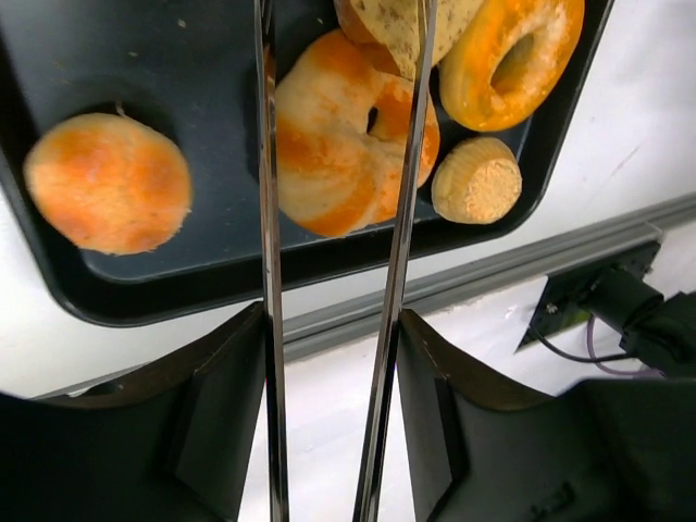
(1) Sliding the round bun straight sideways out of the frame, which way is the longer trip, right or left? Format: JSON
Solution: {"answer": "right"}
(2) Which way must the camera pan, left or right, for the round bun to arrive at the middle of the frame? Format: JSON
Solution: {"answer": "left"}
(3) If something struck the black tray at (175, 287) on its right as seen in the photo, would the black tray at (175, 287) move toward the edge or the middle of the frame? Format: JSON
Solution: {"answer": "the edge"}
